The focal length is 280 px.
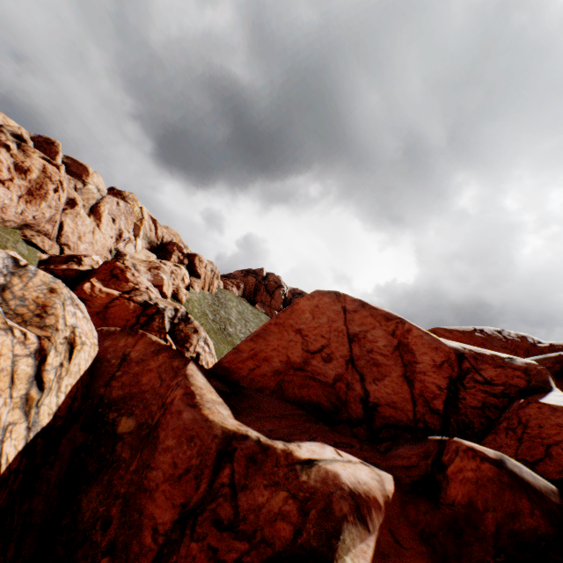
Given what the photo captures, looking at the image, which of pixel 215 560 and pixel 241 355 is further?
pixel 241 355

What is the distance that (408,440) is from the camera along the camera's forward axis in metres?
12.7

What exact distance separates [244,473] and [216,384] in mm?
4928

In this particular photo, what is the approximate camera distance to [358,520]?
7770mm

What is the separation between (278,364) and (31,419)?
43.8 ft

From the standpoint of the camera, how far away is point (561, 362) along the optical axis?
1908 centimetres

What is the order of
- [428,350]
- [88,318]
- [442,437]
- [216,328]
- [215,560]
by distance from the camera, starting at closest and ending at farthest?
[215,560]
[442,437]
[88,318]
[428,350]
[216,328]

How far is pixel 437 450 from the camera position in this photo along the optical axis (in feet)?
35.2

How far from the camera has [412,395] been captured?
17484 mm

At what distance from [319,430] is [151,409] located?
24.6 feet

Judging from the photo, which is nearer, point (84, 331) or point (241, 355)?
point (84, 331)

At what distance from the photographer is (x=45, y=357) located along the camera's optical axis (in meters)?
10.3

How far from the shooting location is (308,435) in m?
11.4

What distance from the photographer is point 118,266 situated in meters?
21.1

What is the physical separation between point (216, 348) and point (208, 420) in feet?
92.9

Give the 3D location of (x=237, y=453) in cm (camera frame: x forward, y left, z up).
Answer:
(980, 152, -599)

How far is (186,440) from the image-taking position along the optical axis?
10156mm

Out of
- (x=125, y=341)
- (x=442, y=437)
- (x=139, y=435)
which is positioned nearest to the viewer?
(x=442, y=437)

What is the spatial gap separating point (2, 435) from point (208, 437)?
6.05m

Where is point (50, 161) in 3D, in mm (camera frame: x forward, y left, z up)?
(23484, 19265, 10018)

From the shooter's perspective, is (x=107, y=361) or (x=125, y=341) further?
(x=125, y=341)

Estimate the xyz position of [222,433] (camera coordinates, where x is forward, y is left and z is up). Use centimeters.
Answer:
(1039, 219, -560)

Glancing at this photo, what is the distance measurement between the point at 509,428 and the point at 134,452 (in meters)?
16.2
